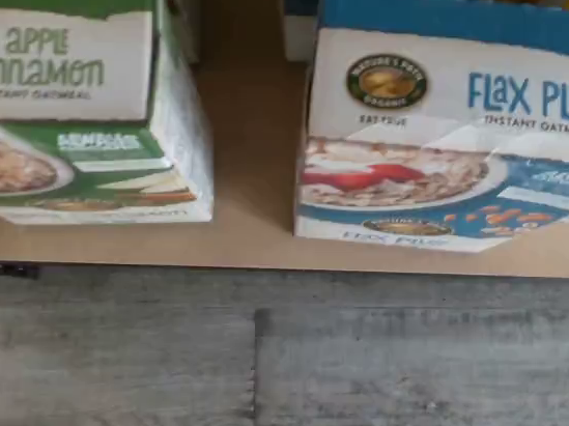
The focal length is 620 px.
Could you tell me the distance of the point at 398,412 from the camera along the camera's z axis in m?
0.48

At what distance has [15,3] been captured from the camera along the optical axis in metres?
0.23

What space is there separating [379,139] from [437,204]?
85mm

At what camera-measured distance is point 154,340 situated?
0.49 metres

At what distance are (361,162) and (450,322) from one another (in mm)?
294

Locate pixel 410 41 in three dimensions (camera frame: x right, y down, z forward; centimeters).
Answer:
(4.6, -6.3, 22.9)

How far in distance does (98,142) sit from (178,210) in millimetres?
138

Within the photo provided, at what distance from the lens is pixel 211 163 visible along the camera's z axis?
417mm

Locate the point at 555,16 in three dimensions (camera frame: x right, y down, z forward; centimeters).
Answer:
(10.1, -7.4, 23.3)

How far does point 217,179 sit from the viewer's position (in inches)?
16.95

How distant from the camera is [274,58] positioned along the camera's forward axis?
442 millimetres

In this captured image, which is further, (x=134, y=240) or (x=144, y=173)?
(x=134, y=240)

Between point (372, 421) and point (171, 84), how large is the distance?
1.080 feet

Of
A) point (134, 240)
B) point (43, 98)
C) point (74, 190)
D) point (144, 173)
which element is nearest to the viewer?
point (43, 98)

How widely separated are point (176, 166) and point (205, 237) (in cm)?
14.8

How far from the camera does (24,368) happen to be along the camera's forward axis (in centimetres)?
49.3

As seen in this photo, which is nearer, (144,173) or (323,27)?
(323,27)

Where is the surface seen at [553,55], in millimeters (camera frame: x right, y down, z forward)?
(99, -58, 228)

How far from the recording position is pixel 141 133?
227 mm

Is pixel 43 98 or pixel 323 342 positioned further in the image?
pixel 323 342

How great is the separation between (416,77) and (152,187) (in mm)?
141

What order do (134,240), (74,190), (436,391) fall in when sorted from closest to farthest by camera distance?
1. (74,190)
2. (134,240)
3. (436,391)

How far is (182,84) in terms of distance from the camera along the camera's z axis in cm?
28.9
